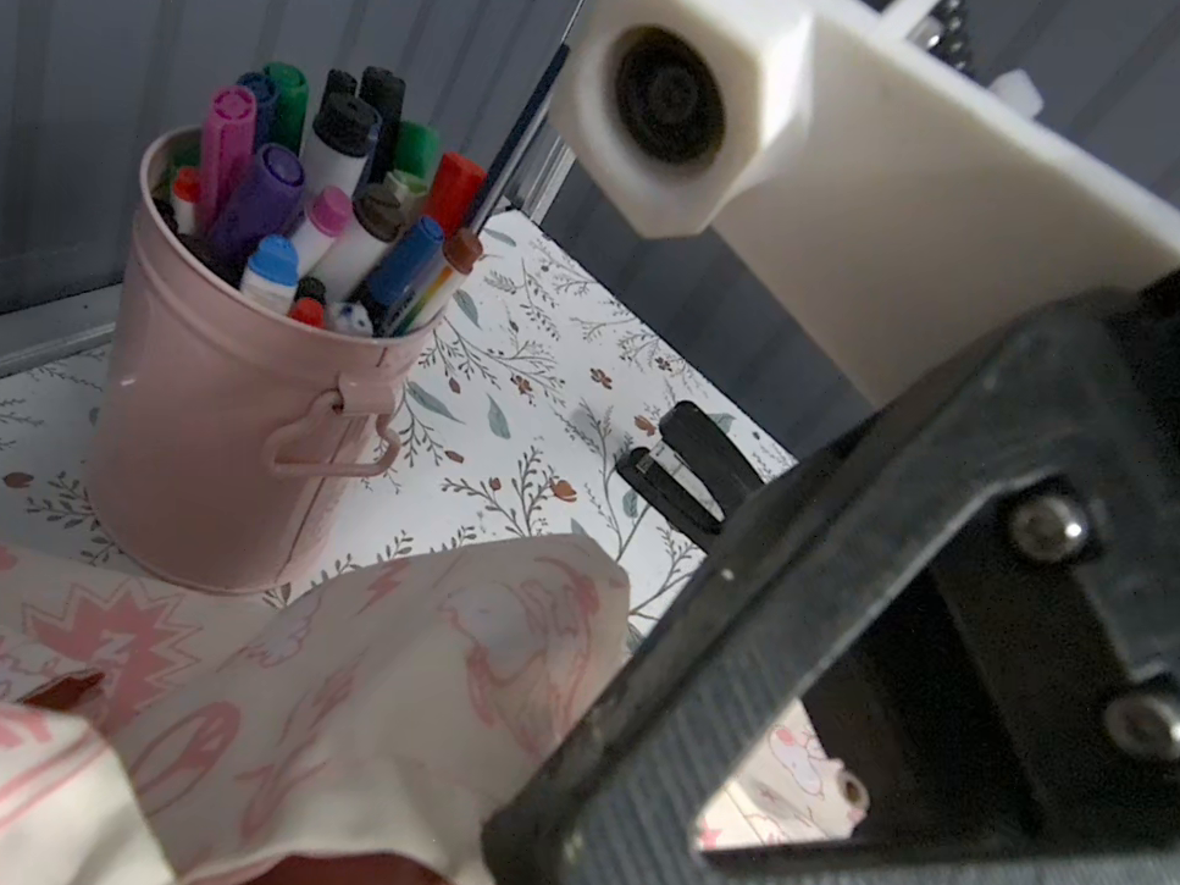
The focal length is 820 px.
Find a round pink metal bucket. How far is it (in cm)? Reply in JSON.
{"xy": [251, 404], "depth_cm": 23.4}
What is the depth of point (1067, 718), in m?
0.08
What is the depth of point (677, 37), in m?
0.10
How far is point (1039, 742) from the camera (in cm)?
8.4
